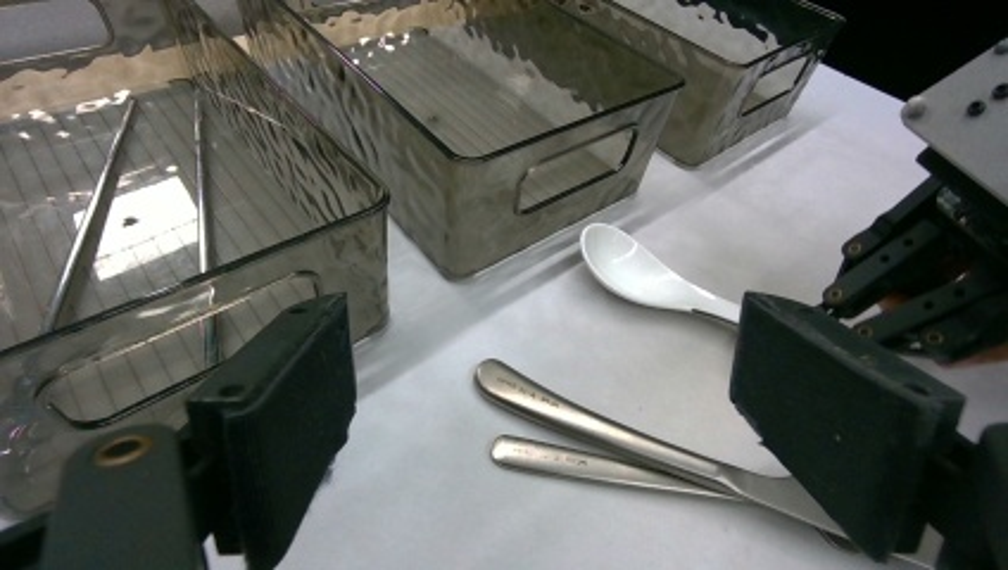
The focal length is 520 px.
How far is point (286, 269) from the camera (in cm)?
17.3
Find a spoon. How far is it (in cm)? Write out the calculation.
Position in the image: (631, 274)
Edges: (581, 239), (701, 315)
Span in pixels = sqrt((701 - 581)^2 + (315 - 239)^2) = 142 px
Actual span ≈ 7.5 cm
Distance = focal length * actual span / span in pixels = 520 * 7.5 / 142 = 27.5 cm
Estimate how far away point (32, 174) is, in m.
0.28
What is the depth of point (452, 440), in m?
0.21
